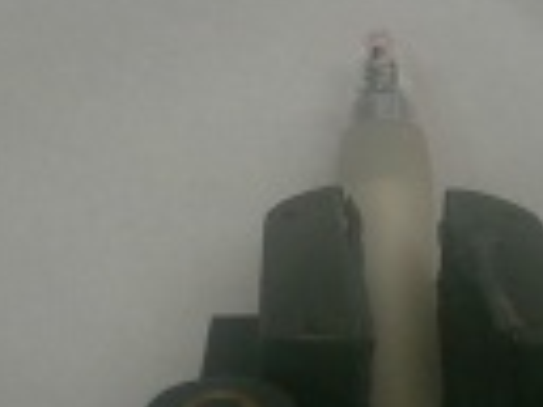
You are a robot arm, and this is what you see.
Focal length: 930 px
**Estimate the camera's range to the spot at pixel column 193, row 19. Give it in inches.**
5.4

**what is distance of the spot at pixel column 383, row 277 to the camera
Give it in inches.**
3.7

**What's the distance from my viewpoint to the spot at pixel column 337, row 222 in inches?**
3.7

